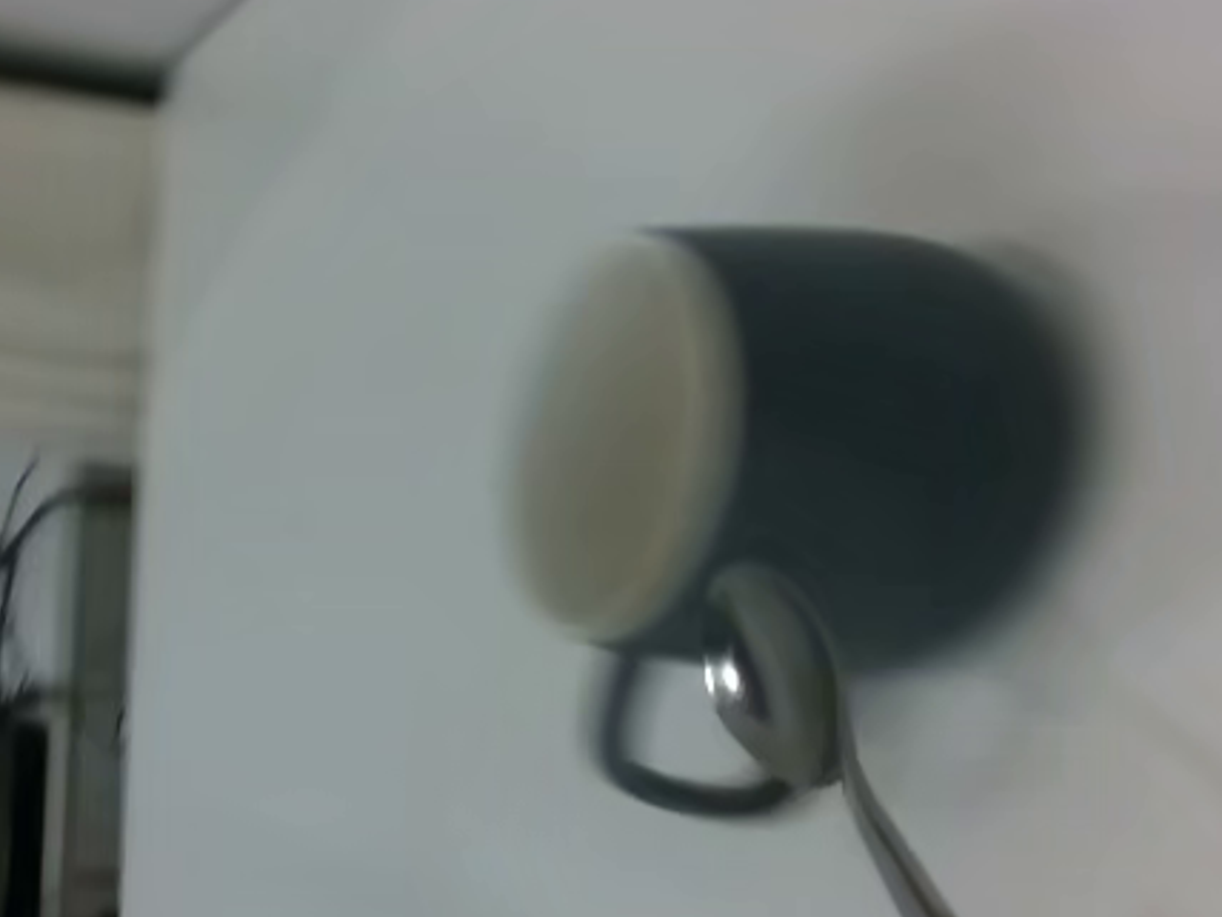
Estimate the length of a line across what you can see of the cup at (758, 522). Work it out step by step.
True size ≈ 10.6 cm
Opposite edges: (512, 522), (1057, 522)
Apparent size = 1057 − 512 = 545 px
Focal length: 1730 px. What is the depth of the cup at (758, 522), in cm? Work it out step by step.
Distance = focal length × true size / apparent size = 1730 × 10.6 / 545 = 33.6 cm
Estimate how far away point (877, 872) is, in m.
0.39
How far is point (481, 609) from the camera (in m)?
0.56
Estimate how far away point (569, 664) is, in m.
0.51
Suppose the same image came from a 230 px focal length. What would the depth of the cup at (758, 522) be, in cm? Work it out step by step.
Distance = focal length × true size / apparent size = 230 × 10.6 / 545 = 4.5 cm
